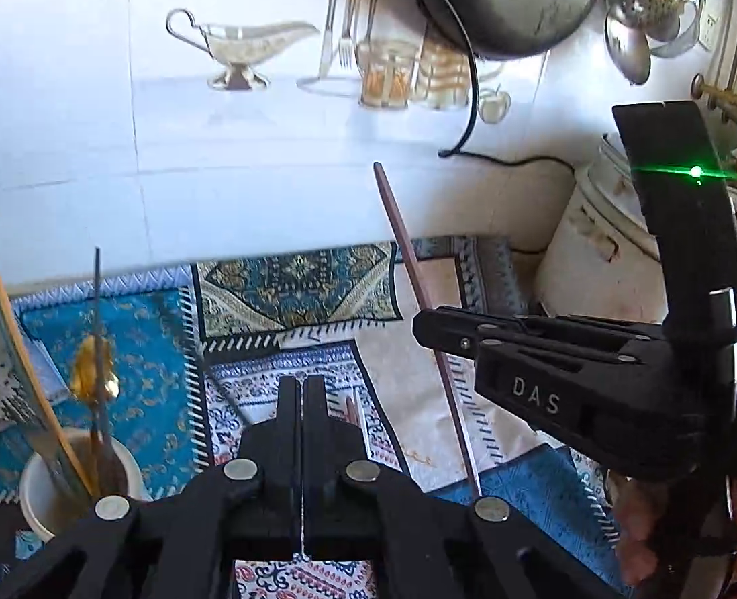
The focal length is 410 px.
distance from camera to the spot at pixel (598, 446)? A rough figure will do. 10cm
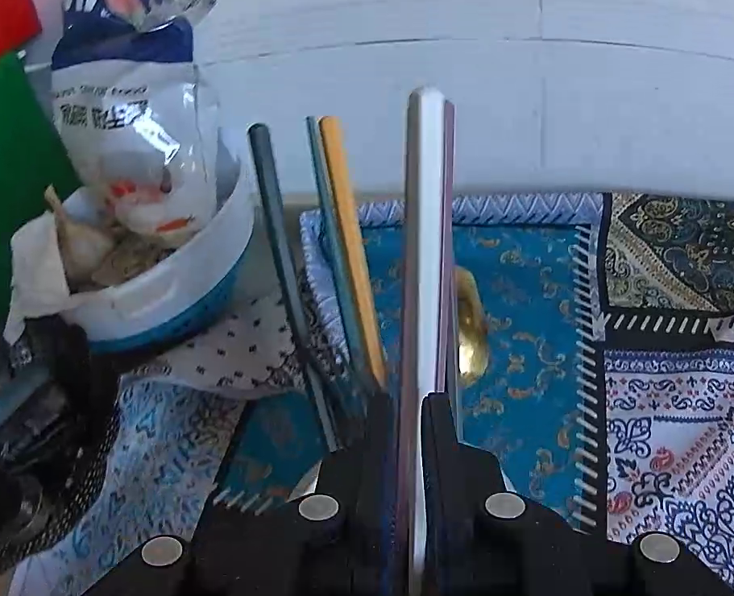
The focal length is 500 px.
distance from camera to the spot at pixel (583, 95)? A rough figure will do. 29cm
